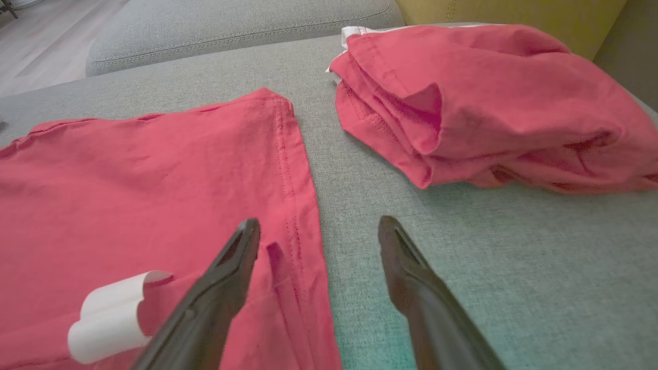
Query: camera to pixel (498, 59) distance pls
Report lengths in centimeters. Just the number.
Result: 17.5
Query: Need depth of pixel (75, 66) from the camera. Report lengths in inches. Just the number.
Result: 50.4
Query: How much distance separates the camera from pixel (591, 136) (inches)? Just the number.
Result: 5.3
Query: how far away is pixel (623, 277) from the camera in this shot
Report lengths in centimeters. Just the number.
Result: 13.0
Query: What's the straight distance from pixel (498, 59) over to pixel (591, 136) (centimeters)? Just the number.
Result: 6.8
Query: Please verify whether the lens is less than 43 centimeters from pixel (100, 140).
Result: Yep.
